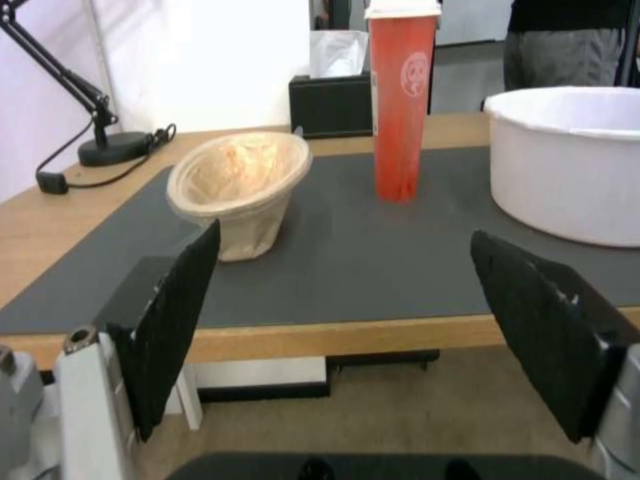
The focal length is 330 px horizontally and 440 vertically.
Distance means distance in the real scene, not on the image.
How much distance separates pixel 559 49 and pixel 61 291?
1.273m

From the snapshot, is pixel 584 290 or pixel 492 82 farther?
pixel 492 82

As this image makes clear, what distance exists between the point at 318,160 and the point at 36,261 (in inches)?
16.19

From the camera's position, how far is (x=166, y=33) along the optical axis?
79.5 cm

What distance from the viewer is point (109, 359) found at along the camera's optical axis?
0.078 meters

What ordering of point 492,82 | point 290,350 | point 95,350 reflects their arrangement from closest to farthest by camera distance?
point 95,350
point 290,350
point 492,82

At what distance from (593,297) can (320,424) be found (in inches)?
45.51

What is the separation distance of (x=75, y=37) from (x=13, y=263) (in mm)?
594

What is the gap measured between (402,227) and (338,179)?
0.526 feet

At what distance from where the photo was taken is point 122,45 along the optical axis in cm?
80.5

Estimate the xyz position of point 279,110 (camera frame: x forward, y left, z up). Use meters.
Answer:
(0.848, 0.104, 0.251)

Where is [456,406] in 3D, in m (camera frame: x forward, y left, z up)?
(1.166, -0.485, -0.446)

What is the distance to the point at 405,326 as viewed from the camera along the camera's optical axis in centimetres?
26.5

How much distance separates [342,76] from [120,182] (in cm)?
46.9

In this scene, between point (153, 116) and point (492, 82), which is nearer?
point (153, 116)

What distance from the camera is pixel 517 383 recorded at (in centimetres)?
122.9

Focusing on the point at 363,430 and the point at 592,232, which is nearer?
the point at 592,232

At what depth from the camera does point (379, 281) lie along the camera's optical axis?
0.305 m

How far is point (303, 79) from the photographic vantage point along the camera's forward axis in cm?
69.9

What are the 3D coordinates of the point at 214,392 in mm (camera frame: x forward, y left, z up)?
(1235, 401, -433)

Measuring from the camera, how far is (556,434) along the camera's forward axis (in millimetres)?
1070

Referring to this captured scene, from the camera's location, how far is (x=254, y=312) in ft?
0.932

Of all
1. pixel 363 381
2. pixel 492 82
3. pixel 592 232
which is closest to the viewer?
pixel 592 232
